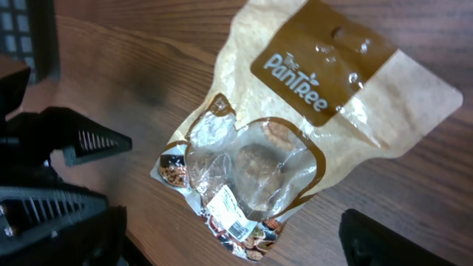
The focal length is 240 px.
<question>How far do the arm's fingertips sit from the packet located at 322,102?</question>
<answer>4.1 inches</answer>
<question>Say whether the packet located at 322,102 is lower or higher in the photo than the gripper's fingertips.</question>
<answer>higher</answer>
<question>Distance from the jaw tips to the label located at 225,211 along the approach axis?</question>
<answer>3.9 inches</answer>
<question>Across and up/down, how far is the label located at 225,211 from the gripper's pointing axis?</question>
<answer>left 0.3 inches / down 3.5 inches</answer>
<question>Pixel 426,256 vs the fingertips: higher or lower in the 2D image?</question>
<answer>lower</answer>
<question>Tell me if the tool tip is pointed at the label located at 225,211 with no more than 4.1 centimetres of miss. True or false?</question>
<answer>false</answer>
